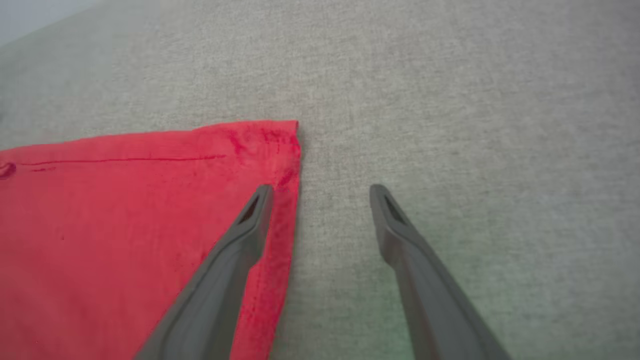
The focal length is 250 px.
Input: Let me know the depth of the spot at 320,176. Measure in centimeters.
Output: 12 centimeters
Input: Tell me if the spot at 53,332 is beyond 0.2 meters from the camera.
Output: no
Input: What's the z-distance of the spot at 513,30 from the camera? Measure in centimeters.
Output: 13 centimeters
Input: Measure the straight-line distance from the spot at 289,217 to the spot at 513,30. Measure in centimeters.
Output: 16 centimeters
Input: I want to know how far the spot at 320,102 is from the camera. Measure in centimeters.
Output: 14 centimeters
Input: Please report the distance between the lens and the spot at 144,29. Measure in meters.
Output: 0.21 meters
